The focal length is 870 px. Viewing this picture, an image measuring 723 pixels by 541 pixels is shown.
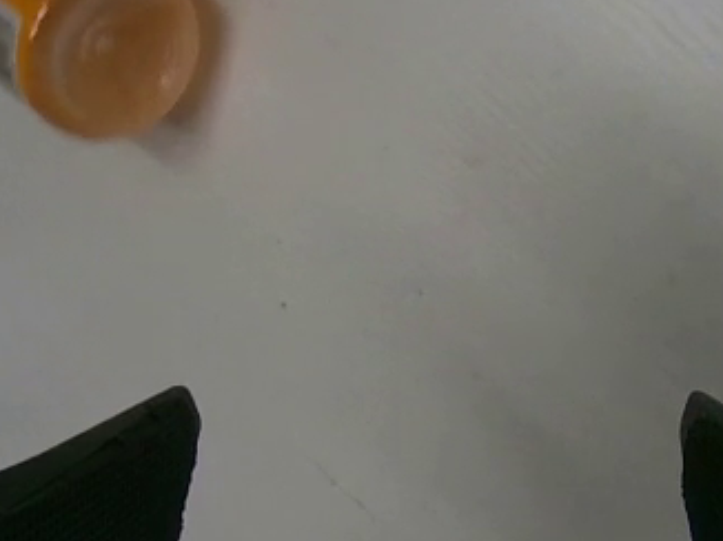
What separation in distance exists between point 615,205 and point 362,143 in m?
0.093

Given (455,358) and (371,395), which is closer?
(455,358)

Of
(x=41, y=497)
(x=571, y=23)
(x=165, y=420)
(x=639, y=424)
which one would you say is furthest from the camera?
(x=639, y=424)

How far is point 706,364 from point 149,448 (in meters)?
0.206

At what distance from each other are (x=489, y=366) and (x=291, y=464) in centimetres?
10.3

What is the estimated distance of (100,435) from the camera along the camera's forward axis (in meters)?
0.122

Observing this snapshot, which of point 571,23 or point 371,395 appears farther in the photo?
point 371,395

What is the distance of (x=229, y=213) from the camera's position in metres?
0.348

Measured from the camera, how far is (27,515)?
0.321ft

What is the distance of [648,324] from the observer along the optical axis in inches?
11.12

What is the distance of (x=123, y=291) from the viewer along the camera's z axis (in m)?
0.383

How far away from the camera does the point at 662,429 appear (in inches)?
11.38

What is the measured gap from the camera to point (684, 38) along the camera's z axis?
0.841 feet

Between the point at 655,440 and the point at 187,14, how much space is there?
0.220 meters

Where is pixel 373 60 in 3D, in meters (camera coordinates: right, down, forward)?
(0.005, -0.072, 0.305)

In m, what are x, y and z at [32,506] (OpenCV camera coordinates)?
(-0.036, 0.026, 0.098)

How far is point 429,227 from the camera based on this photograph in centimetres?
31.1

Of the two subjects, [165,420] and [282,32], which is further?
[282,32]

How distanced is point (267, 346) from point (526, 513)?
0.400ft

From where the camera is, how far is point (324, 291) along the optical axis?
0.337 meters

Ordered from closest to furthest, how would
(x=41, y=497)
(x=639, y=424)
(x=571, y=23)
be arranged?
(x=41, y=497)
(x=571, y=23)
(x=639, y=424)

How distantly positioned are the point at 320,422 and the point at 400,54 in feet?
0.486

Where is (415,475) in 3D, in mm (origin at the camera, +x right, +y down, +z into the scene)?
(22, 81, 340)
